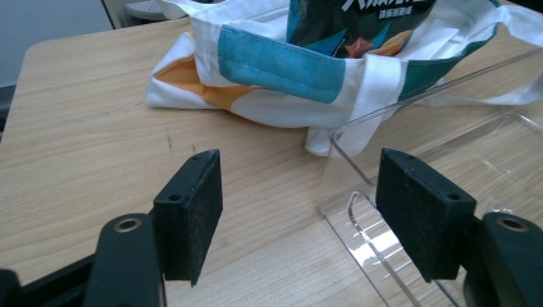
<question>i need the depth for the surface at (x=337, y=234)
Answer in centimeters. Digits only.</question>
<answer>21.1</answer>
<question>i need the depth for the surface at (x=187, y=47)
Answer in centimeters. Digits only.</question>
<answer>28.3</answer>
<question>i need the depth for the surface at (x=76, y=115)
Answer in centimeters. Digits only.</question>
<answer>29.7</answer>
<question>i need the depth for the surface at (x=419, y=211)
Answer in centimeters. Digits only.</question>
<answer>7.9</answer>
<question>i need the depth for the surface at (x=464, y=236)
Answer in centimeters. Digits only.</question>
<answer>6.8</answer>
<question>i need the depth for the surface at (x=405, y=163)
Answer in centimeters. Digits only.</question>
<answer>9.0</answer>
